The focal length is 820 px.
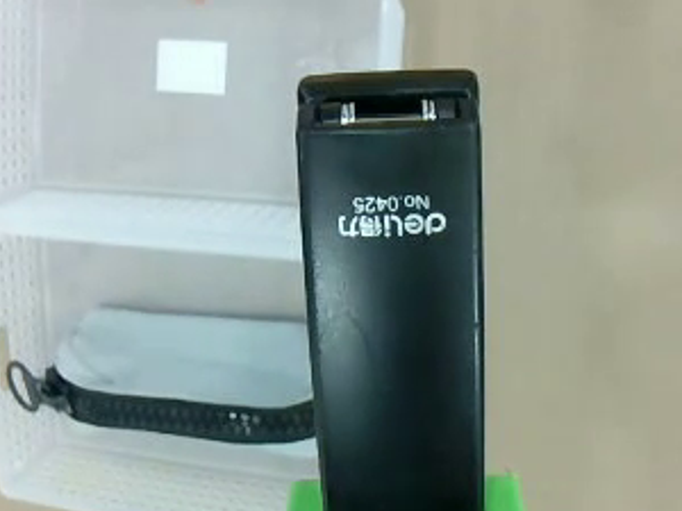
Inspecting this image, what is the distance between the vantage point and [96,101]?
0.572m

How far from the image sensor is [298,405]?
0.510 meters

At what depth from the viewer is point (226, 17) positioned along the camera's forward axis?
54.0 cm

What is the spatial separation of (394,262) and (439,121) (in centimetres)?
2.3

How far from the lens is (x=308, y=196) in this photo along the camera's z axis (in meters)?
0.127

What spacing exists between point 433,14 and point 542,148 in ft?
0.367

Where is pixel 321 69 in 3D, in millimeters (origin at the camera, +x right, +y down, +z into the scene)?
(-14, -123, 535)

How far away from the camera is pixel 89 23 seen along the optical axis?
1.838 ft

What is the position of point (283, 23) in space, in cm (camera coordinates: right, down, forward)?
(-4.0, -15.4, 53.3)

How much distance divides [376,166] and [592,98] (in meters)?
0.420

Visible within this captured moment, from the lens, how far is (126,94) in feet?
1.860

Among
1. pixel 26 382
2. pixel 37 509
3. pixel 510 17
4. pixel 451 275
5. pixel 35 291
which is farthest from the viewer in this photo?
pixel 37 509

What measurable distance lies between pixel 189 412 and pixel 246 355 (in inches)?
2.97

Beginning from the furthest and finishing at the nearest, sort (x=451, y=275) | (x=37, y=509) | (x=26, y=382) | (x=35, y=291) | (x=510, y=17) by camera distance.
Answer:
1. (x=37, y=509)
2. (x=35, y=291)
3. (x=26, y=382)
4. (x=510, y=17)
5. (x=451, y=275)

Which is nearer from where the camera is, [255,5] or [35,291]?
[255,5]

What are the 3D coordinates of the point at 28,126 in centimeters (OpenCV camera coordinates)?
(-23.2, -9.7, 57.9)

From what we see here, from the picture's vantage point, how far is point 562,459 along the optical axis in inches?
22.36

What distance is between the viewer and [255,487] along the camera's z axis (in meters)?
0.608

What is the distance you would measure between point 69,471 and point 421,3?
43.5cm

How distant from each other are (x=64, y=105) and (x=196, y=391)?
0.229 m

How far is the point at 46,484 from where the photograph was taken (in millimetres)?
591

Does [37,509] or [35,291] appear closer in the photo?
[35,291]

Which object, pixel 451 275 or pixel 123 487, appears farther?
pixel 123 487
